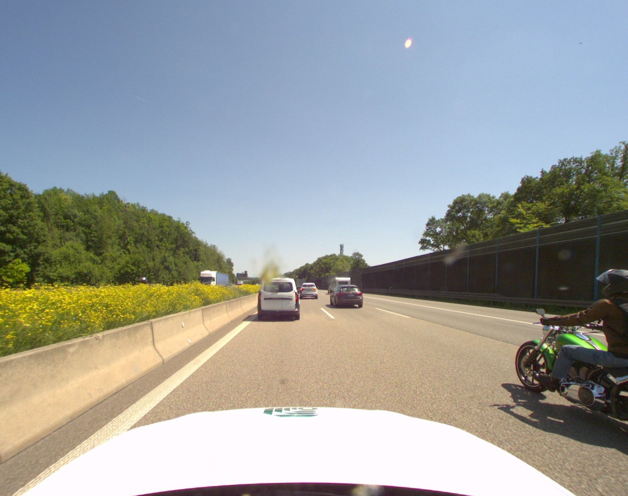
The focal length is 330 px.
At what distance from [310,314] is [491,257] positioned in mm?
17263

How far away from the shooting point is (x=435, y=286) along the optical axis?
1415 inches

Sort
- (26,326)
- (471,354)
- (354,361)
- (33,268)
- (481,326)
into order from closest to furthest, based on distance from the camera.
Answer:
(26,326) < (354,361) < (471,354) < (481,326) < (33,268)

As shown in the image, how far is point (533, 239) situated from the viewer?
73.8 ft

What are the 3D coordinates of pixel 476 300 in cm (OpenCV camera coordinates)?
(1213, 403, 2585)

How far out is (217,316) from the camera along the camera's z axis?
36.5 feet

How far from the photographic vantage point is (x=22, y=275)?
2837 centimetres

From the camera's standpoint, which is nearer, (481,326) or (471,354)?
(471,354)

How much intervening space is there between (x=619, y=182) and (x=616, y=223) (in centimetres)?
4082

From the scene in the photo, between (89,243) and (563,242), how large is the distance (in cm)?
7844

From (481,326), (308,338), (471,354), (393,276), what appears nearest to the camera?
(471,354)

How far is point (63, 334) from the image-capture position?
3675 mm

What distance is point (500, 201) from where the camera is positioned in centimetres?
6662

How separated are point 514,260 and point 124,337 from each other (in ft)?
83.0

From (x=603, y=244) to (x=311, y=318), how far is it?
15.0 meters

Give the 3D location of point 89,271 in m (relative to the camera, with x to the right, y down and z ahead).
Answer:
(-25.42, 2.57, 35.16)

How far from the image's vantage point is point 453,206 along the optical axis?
7129 centimetres

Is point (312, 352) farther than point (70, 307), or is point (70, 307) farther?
point (312, 352)

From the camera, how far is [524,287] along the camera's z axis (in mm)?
22791

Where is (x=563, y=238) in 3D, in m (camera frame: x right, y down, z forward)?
(14.02, -0.41, 20.23)

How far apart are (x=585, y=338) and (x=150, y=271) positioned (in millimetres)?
68337

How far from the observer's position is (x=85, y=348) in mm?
3942
